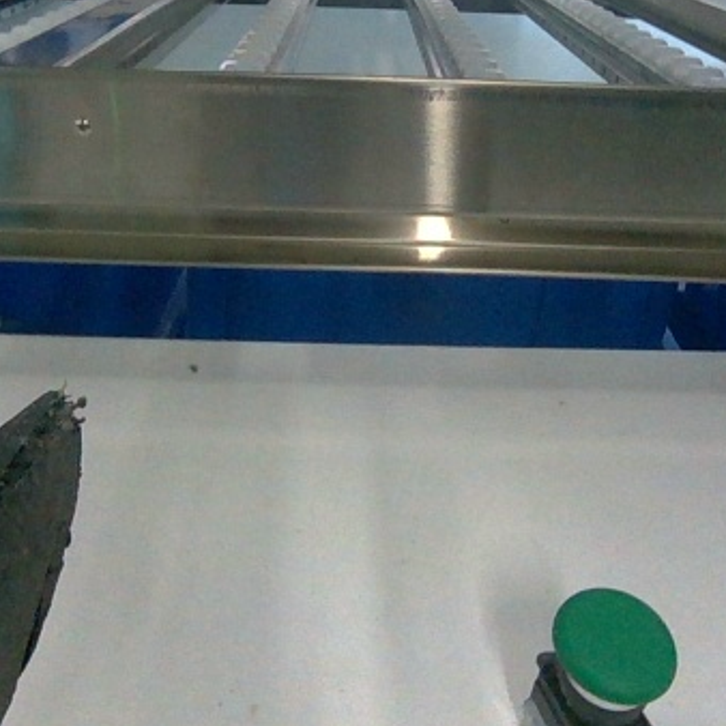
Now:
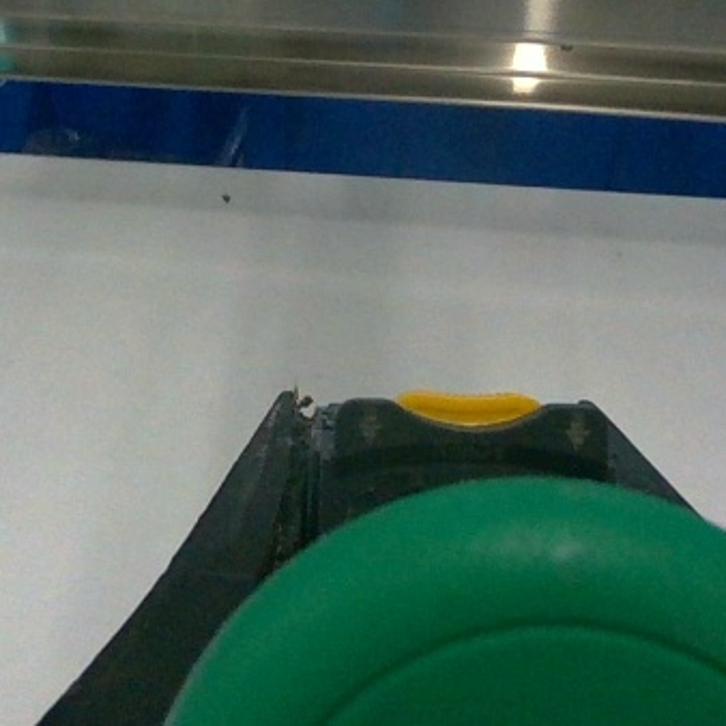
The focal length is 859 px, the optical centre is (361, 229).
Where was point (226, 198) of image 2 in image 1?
[194, 368]
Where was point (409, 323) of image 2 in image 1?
[378, 475]
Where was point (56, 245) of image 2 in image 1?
hidden
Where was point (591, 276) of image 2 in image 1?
[538, 423]
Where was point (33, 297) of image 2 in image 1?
hidden
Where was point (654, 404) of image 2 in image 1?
[609, 538]
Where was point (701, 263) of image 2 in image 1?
[633, 407]
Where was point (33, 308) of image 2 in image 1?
hidden
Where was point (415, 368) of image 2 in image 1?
[388, 517]
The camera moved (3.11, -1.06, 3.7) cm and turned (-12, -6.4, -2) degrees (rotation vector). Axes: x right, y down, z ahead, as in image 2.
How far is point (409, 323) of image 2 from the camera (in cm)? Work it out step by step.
In image 1: (378, 475)
Lens distortion: small
Without the rotation = (378, 475) rotated by (12, 6.4, 2) degrees = (467, 292)
Shift in x = 467 - 409 = 58 px
Pixels from centre = 467 - 361 = 106 px
Depth = (focal length · move right - pixels from centre · move ahead) / shift = (859 · 3.11 - 106 · 3.7) / 58 = (2671.49 - 392.2) / 58 = 2279.29 / 58 = 39.3 cm
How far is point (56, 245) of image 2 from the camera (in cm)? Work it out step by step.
In image 1: hidden, so can't triangulate
Estimated depth ≈ 43.2 cm
